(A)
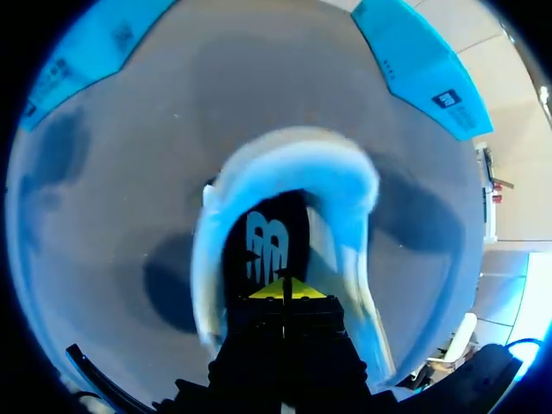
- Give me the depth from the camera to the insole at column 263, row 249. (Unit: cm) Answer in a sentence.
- By my estimate, the insole at column 263, row 249 is 11.5 centimetres from the camera.
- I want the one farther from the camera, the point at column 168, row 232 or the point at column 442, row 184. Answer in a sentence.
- Given the point at column 168, row 232 and the point at column 442, row 184, the farther one from the lens is the point at column 442, row 184.
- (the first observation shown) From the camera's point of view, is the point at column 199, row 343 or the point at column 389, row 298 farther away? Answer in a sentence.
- In terms of distance to the camera, between the point at column 389, row 298 and the point at column 199, row 343 the larger belongs to the point at column 389, row 298.
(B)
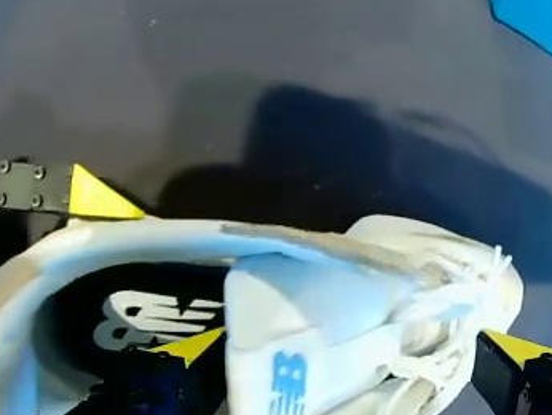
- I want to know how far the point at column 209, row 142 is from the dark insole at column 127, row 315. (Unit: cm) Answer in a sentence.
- The direct distance between the point at column 209, row 142 and the dark insole at column 127, row 315 works out to 10.2 centimetres.
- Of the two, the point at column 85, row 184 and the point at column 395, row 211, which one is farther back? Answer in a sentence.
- Given the point at column 85, row 184 and the point at column 395, row 211, the farther one from the lens is the point at column 395, row 211.
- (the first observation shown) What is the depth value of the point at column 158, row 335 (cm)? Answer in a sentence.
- The point at column 158, row 335 is at a depth of 11.7 centimetres.
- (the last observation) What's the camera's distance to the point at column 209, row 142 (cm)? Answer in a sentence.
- Seen from the camera, the point at column 209, row 142 lies at a depth of 18.6 centimetres.
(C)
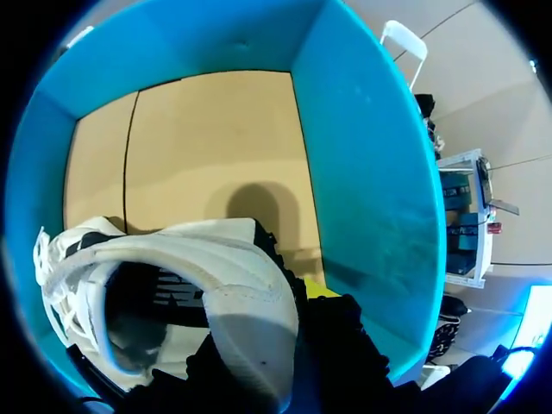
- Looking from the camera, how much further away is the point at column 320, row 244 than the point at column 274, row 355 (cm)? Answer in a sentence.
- The extra depth of the point at column 320, row 244 over the point at column 274, row 355 is 13.7 centimetres.
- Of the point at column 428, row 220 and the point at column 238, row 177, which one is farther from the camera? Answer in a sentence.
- Of the point at column 238, row 177 and the point at column 428, row 220, the more remote from the camera is the point at column 238, row 177.
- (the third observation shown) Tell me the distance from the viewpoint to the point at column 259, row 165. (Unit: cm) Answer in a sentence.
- The depth at the point at column 259, row 165 is 17.8 centimetres.
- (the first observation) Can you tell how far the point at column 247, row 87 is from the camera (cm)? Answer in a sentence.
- The photo places the point at column 247, row 87 at a depth of 15.1 centimetres.
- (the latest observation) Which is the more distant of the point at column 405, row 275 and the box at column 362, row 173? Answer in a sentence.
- Of the point at column 405, row 275 and the box at column 362, row 173, the camera is farther from the box at column 362, row 173.
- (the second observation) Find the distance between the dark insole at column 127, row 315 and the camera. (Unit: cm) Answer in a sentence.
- The dark insole at column 127, row 315 lies at roughly 13.1 centimetres from the camera.
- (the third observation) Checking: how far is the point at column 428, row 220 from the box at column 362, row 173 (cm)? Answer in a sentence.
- The actual distance between the point at column 428, row 220 and the box at column 362, row 173 is close to 5.7 centimetres.
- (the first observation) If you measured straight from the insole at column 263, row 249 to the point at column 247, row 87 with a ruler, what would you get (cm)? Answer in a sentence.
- From the insole at column 263, row 249 to the point at column 247, row 87 it is 15.8 centimetres.
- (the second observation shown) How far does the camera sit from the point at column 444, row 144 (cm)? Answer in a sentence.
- Relative to the camera, the point at column 444, row 144 sits at a depth of 22.4 centimetres.
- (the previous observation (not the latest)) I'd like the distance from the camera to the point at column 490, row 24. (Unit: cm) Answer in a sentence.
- The depth of the point at column 490, row 24 is 24.5 centimetres.
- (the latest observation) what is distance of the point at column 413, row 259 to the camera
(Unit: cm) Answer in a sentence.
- The point at column 413, row 259 has a depth from the camera of 7.8 centimetres.
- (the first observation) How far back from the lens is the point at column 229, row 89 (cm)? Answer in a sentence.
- By my estimate, the point at column 229, row 89 is 14.6 centimetres from the camera.
